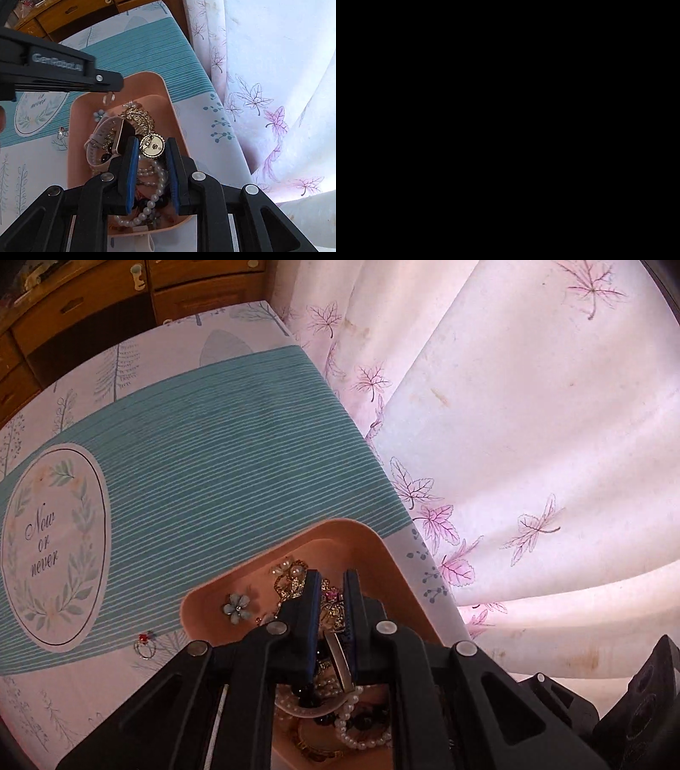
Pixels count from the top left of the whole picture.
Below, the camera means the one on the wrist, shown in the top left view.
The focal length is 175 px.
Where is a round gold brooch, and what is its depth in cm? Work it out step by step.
Position in the image: (153, 146)
Edges: (151, 157), (153, 133)
Apparent size = sqrt((153 - 151)^2 + (157 - 133)^2) = 24 px
True size ≈ 1.8 cm
Distance from the camera = focal length * true size / apparent size = 175 * 1.8 / 24 = 13.1 cm
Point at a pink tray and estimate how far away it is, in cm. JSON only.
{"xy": [157, 107], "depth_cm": 23.4}
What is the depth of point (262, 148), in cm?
39.1
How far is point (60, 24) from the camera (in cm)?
89.7
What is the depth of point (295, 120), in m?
0.24
